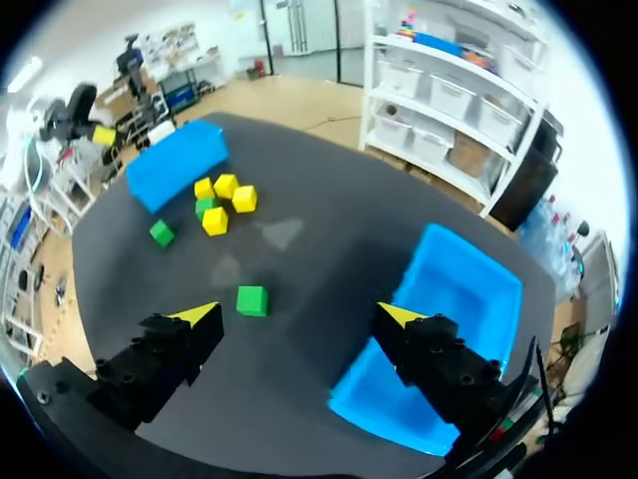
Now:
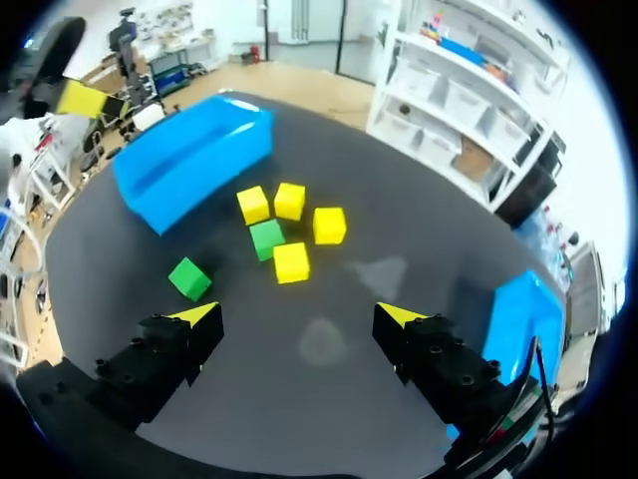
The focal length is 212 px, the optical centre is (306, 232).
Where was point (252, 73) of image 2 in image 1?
[259, 87]
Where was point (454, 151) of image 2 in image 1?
[446, 146]
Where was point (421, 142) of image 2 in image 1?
[413, 140]
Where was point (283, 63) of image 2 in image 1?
[288, 75]
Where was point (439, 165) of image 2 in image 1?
[433, 162]
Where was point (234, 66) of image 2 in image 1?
[241, 81]
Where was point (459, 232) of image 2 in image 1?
[370, 201]
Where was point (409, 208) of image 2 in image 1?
[319, 185]
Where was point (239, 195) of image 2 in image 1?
[196, 186]
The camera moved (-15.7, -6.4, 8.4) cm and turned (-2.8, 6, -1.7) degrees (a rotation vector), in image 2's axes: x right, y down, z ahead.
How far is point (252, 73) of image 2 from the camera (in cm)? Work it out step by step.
Same point in image 1: (259, 87)
Lens distortion: too large to triangulate
Depth by eye ~ 261.5 cm
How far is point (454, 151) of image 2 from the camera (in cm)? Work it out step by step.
Same point in image 1: (446, 146)
Lens distortion: too large to triangulate
Depth by eye ~ 105.8 cm
